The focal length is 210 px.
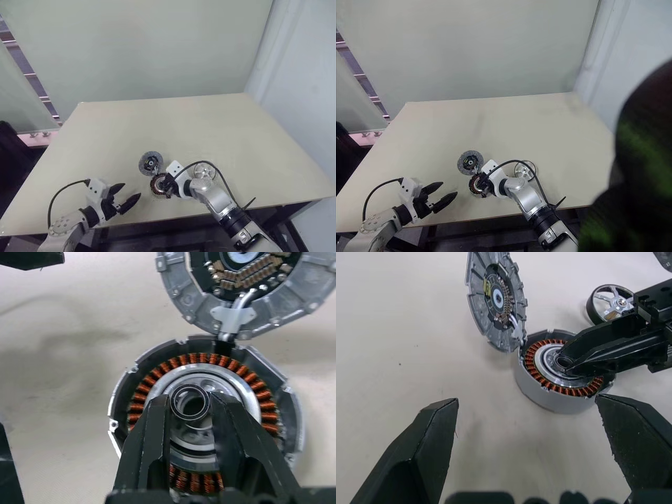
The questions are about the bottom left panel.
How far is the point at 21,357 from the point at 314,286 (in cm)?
21.5

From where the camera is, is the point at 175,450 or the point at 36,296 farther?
the point at 36,296

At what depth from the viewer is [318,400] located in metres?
0.12

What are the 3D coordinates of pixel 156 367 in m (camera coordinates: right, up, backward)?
(-0.006, 0.006, -0.124)

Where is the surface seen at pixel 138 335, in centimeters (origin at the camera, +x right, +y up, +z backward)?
(-2.2, 3.6, -17.5)

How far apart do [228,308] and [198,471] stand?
0.08 metres

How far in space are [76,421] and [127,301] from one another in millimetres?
123

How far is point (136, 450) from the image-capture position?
6.3cm

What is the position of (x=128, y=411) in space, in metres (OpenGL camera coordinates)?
(-0.020, -0.018, -0.113)

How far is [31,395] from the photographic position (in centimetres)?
15.8

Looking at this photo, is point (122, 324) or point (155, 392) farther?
point (122, 324)

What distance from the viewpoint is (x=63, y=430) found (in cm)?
13.8

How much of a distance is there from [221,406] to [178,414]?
0.02 m

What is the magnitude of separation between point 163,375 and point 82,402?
0.07 m

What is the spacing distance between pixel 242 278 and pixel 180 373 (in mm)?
59

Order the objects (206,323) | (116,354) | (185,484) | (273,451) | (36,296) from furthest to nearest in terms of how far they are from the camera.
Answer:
(36,296) → (116,354) → (206,323) → (185,484) → (273,451)

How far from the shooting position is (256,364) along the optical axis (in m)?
0.12

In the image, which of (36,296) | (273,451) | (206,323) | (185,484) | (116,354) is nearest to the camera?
(273,451)

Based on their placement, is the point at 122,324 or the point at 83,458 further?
the point at 122,324

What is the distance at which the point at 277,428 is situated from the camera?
0.10m

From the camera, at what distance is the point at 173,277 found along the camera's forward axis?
0.384ft

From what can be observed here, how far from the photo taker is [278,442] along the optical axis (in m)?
0.10

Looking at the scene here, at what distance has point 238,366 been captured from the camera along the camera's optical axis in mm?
119
